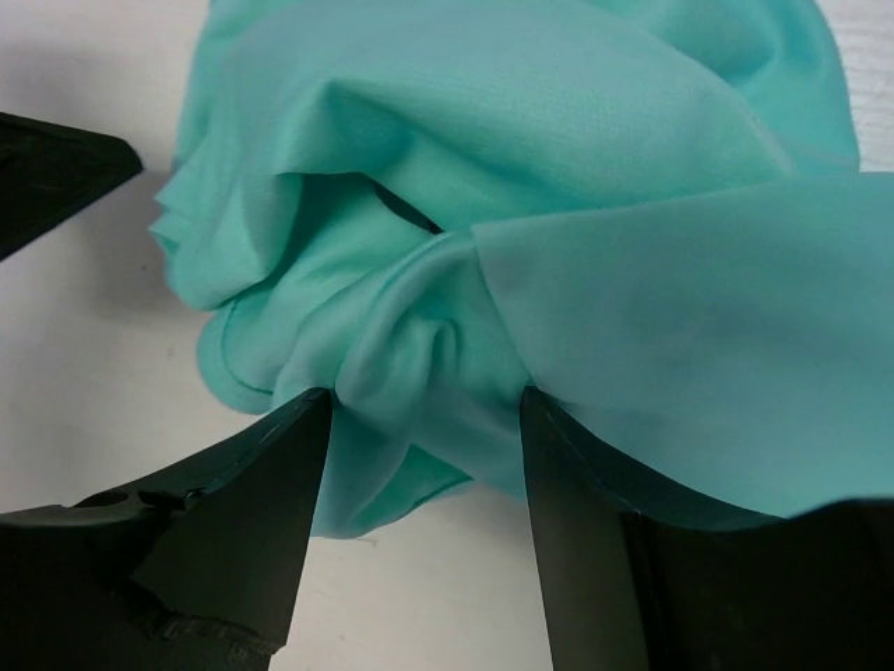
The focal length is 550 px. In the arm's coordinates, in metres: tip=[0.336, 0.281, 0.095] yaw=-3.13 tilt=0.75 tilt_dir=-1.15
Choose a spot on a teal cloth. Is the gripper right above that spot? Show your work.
Teal cloth: at (662, 250)
Going straight down, the gripper lands at: (424, 404)
Error right in the picture ≈ 0.058 m
Error up in the picture ≈ 0.043 m
Picture right, in the arm's axes = (cos(yaw), sin(yaw)) = (cos(-3.13), sin(-3.13)) = (-1.000, -0.012)
Picture up, in the arm's axes = (-sin(yaw), cos(yaw)) = (0.012, -1.000)
Move = error right × picture right + error up × picture up = 0.058 × (-1.000, -0.012) + 0.043 × (0.012, -1.000) = (-0.057, -0.044) m
Goal = tip + move = (0.336, 0.281) + (-0.057, -0.044) = (0.279, 0.237) m
Length of the move = √((-0.057)² + (-0.044)²) = 0.072 m
Lined up (within 0.02 m)? 0.072 ≥ 0.02, so no
